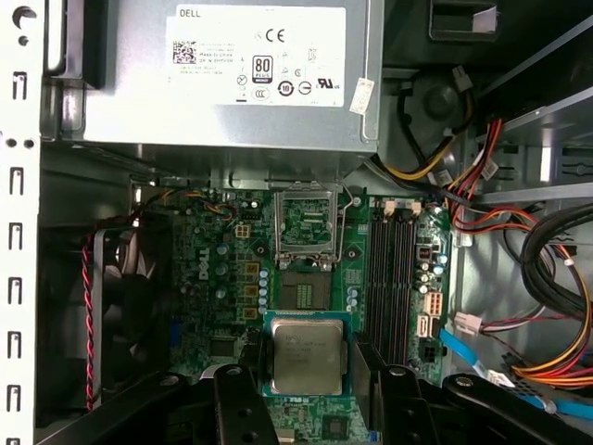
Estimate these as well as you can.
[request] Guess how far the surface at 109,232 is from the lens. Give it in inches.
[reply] Roughly 6.6 inches.
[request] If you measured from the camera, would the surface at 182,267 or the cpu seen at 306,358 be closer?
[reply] That would be the cpu seen at 306,358.
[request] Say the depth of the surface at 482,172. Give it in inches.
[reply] It's roughly 10.6 inches from the lens.
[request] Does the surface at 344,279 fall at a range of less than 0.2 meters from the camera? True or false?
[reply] False
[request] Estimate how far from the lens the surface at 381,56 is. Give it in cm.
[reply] It's roughly 15.8 centimeters from the lens.
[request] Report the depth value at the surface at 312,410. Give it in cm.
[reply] I'd estimate 30.6 centimeters.
